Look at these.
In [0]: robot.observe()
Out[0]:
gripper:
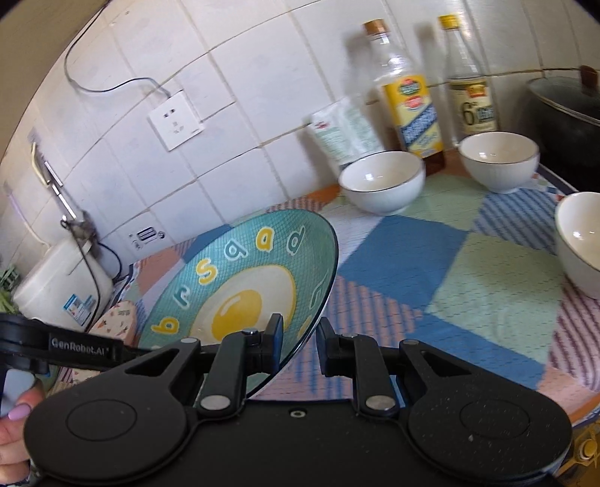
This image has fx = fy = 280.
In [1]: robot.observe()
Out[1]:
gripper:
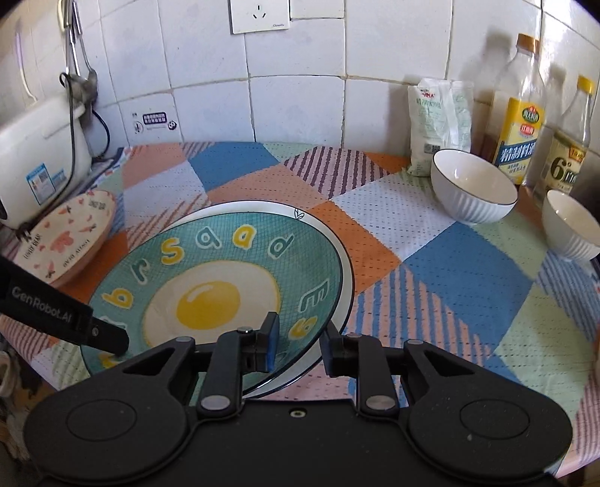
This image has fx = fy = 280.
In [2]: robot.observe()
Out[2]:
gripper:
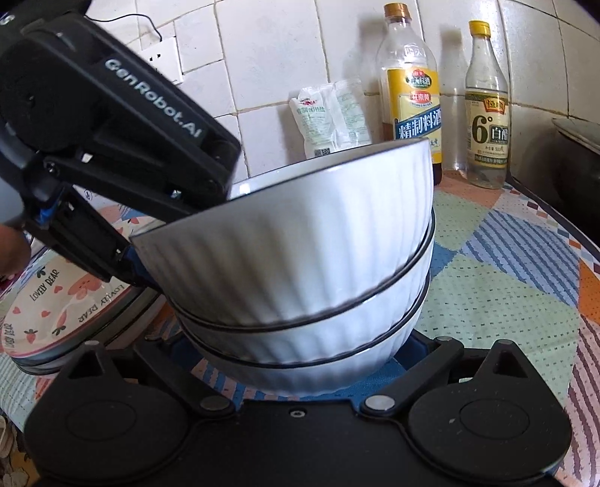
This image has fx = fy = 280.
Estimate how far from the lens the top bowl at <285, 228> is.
5.5 centimeters
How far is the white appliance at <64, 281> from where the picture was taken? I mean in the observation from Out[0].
47.8 centimeters
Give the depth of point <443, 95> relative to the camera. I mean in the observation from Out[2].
33.1 centimeters
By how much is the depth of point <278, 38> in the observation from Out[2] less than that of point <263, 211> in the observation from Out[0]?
23.2 centimeters
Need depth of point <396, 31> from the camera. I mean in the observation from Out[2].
25.4 centimeters
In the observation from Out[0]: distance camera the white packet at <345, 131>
41.3 centimeters
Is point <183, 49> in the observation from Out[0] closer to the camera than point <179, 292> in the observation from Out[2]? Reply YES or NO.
NO
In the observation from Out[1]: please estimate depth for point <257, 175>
38.6 centimeters
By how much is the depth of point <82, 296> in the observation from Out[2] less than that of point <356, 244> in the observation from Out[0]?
14.8 centimeters
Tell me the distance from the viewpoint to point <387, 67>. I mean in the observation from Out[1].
32.0 centimeters
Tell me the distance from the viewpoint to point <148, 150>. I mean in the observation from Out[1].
48.0 centimeters
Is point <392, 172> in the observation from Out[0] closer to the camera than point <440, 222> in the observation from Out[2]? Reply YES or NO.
NO
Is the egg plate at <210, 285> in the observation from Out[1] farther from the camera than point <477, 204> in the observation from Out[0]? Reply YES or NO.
NO
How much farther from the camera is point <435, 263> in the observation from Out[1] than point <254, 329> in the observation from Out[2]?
19.1 centimeters
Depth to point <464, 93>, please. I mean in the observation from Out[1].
30.2 centimeters
